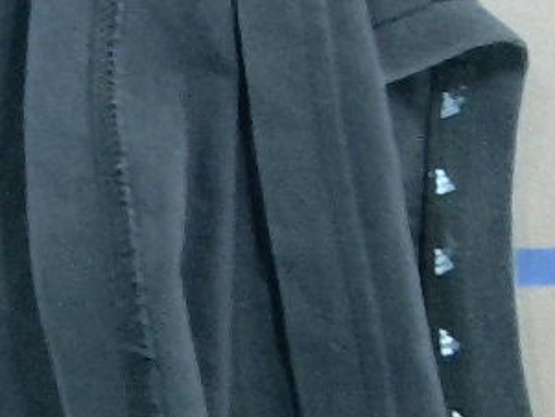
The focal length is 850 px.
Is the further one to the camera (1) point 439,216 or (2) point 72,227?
(1) point 439,216

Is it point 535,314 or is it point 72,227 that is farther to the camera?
point 535,314

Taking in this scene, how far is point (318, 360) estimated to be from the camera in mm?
191

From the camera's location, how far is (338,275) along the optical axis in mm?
195

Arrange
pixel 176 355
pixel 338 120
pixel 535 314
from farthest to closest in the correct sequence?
pixel 535 314
pixel 338 120
pixel 176 355

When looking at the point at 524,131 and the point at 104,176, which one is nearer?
the point at 104,176

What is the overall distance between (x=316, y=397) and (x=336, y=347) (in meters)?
0.01

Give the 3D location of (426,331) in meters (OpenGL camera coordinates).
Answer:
(0.033, -0.028, -0.197)

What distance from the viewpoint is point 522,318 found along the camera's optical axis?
0.23m

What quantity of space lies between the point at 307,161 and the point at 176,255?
3.8 cm

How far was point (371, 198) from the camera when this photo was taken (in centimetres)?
20.0

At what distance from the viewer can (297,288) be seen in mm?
193

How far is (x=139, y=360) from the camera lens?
17.6 cm

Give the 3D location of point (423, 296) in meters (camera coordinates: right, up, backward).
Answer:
(0.036, -0.022, -0.217)

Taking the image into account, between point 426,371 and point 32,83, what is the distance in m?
0.11

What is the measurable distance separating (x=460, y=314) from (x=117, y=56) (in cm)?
10.5

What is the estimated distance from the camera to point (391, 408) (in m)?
0.19

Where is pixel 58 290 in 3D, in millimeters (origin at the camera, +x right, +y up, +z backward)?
(-47, -17, -178)

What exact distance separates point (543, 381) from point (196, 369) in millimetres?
96

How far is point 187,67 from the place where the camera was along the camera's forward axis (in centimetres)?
19.9

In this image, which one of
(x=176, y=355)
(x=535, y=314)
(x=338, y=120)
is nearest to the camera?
(x=176, y=355)

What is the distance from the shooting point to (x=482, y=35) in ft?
0.73

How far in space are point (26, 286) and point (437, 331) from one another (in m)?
0.10
